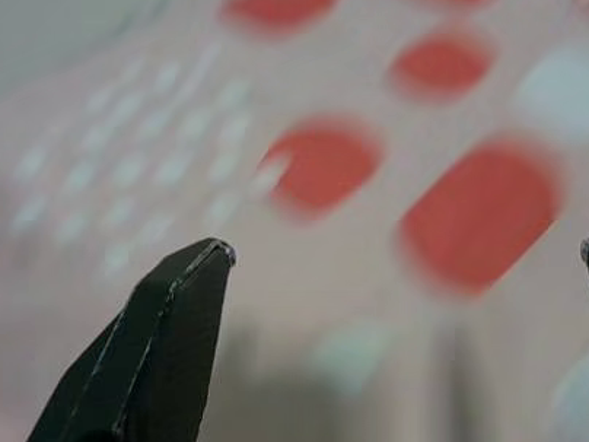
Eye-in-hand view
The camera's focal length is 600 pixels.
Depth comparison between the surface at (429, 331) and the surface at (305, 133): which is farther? the surface at (305, 133)
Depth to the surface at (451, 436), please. 21 centimetres
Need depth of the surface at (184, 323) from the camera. 9 centimetres
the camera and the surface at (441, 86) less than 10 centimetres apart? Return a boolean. false
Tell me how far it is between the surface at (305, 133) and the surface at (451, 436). 13 centimetres
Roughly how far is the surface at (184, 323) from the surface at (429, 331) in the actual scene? 14 centimetres
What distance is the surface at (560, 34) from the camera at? 28 centimetres
